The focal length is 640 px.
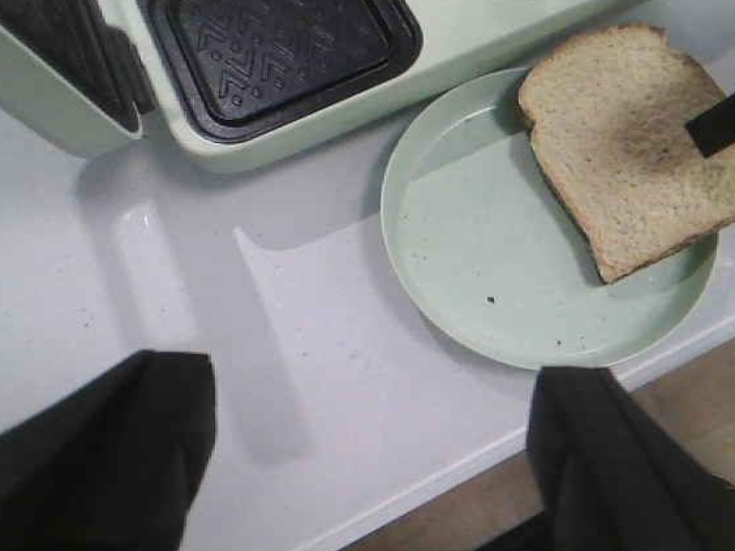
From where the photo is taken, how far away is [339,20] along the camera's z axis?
36.2 centimetres

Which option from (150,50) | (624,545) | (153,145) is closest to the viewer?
(624,545)

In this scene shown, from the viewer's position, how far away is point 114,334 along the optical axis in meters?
0.366

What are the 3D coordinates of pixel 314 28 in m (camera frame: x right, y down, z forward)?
(-0.030, -0.141, 0.361)

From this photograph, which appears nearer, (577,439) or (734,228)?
(577,439)

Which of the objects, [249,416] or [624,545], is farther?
[249,416]

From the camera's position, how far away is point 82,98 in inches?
10.16

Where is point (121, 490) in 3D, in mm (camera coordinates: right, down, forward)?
(-30, 26, 80)

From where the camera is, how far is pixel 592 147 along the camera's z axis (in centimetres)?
36.1

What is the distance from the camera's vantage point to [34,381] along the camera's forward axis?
1.180ft

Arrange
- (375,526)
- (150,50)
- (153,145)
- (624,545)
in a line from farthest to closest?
1. (153,145)
2. (150,50)
3. (375,526)
4. (624,545)

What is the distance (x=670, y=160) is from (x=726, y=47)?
0.120 metres

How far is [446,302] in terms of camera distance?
14.01 inches

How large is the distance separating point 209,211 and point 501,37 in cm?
19.8

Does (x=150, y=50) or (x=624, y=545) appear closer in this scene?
(x=624, y=545)

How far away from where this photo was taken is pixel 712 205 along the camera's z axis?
0.334 meters

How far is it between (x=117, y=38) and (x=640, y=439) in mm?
334

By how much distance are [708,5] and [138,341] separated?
41.7 centimetres

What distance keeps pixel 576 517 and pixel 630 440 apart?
1.3 cm

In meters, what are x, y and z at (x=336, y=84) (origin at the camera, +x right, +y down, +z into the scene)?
(-0.017, -0.104, 0.345)

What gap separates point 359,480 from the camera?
0.334 m

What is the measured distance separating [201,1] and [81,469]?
349 mm

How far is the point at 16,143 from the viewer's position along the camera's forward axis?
0.411 meters
